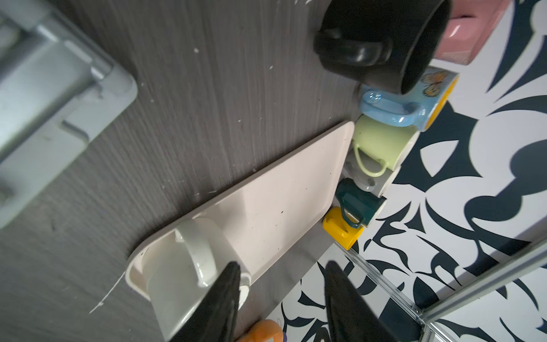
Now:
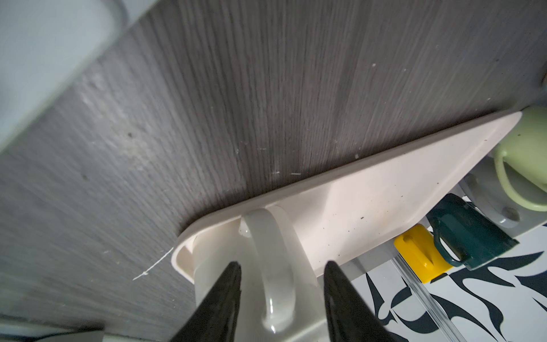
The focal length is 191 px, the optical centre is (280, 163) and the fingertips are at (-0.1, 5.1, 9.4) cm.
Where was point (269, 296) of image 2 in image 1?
[196, 262]
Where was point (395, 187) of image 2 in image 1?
[297, 183]
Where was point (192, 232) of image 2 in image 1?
[138, 252]
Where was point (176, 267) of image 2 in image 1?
[130, 284]
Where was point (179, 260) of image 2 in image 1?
[132, 278]
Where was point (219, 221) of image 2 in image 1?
[158, 237]
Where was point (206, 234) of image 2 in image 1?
[151, 250]
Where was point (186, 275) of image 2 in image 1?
[140, 291]
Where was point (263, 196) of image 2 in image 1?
[190, 212]
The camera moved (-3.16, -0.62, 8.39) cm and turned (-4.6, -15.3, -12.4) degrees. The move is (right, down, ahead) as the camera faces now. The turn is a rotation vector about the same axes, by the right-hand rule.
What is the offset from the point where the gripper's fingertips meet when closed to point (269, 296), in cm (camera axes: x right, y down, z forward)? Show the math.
Same point in image 1: (196, 262)
Lens distortion: small
Without the rotation = (196, 262) rotated by (4.6, 15.3, 12.4) degrees = (238, 223)
Disparity in y = 223 - 296 = -73 px
Pixels from centre = 223 - 163 = 60 px
Depth = (focal length · move down - pixels from centre · move ahead) / disparity = (191 · (-0.62) - 60 · 8.39) / (-73) = (-118.42 - 503.4) / (-73) = -621.82 / (-73) = 8.5 cm
Right of the camera ≈ -0.5 cm
Down from the camera ≈ 5.6 cm
Offset = (right, down, depth) - fingertips = (-0.5, 5.6, 8.5) - (-0.1, 5.1, 9.4) = (-0.4, 0.5, -0.9) cm
Would the fingertips close on that exact spot? yes
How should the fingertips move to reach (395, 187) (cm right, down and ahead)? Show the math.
Same point in image 1: (297, 183)
Lens distortion: small
Without the rotation = (297, 183) rotated by (4.6, 15.3, 12.4) degrees = (347, 177)
Disparity in x = 347 - 395 = -48 px
Pixels from centre = 347 - 280 = 67 px
Depth = (focal length · move right - pixels from centre · move ahead) / disparity = (191 · (-3.16) - 67 · 8.39) / (-48) = (-603.56 - 562.13) / (-48) = -1165.69 / (-48) = 24.3 cm
Right of the camera ≈ 14.6 cm
Down from the camera ≈ 2.9 cm
Offset = (right, down, depth) - fingertips = (14.6, 2.9, 24.3) - (-0.1, 5.1, 9.4) = (14.7, -2.2, 14.9) cm
Would the fingertips close on that exact spot? no
